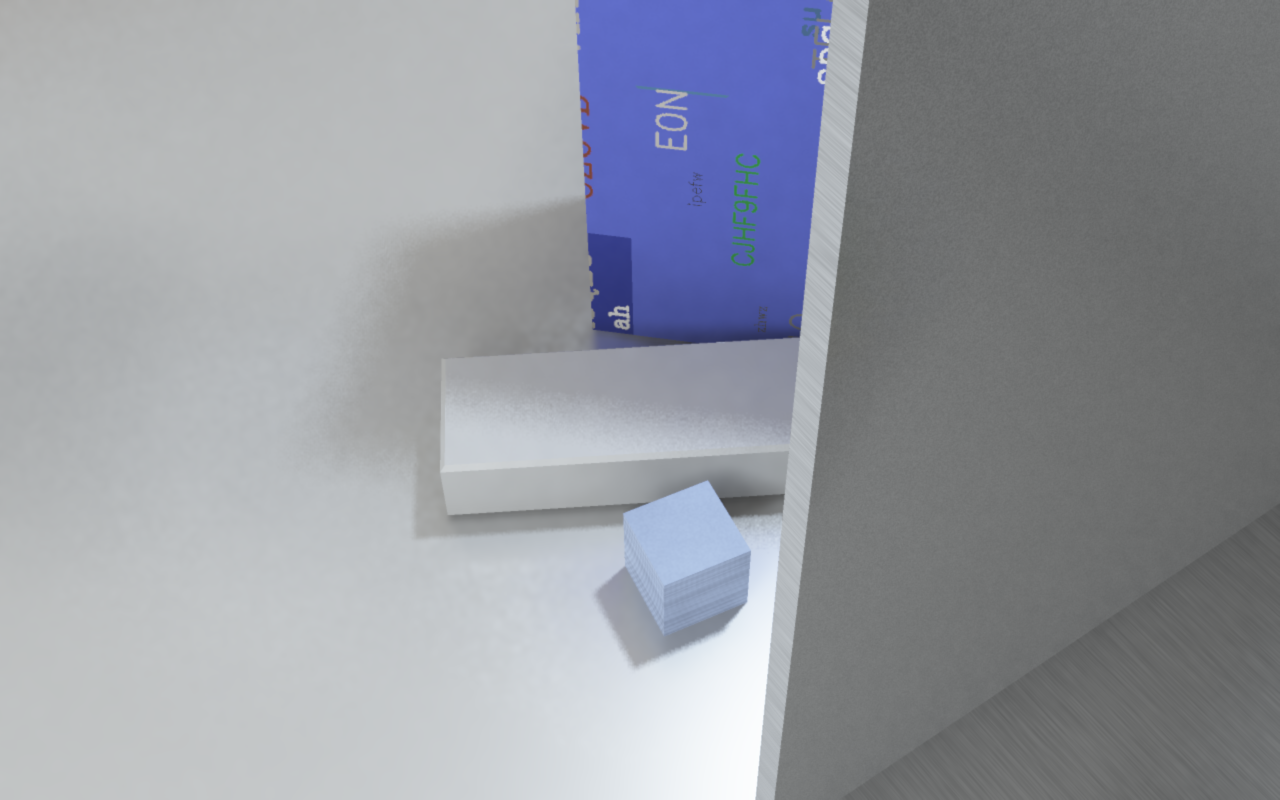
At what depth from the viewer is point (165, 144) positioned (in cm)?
55.4

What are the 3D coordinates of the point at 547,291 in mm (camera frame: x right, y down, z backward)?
(-29, -34, -508)

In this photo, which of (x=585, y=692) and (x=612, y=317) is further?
(x=612, y=317)

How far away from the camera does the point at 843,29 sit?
7.93 inches

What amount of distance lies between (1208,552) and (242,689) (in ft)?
0.852

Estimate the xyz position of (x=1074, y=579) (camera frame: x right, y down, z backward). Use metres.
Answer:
(0.104, 0.043, -0.385)

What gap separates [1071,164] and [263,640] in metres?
0.265

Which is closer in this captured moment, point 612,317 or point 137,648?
point 137,648

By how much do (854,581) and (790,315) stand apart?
17.8 cm

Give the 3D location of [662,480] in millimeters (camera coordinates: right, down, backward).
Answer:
(6, 22, -446)

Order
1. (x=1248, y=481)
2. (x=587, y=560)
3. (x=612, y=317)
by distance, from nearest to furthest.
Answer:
(x=1248, y=481), (x=587, y=560), (x=612, y=317)

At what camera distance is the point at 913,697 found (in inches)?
14.69

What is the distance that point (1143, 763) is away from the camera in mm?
396

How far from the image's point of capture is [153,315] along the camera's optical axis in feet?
1.652

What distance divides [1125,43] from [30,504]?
340 millimetres

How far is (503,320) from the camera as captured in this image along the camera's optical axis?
0.500 m

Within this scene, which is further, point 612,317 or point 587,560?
point 612,317

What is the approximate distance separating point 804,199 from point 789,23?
5.9 centimetres

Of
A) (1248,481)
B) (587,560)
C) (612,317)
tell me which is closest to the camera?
(1248,481)

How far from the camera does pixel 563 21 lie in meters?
0.594

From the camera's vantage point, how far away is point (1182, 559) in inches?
16.78

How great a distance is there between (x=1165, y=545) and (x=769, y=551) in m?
0.104

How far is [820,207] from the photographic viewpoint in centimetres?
22.6
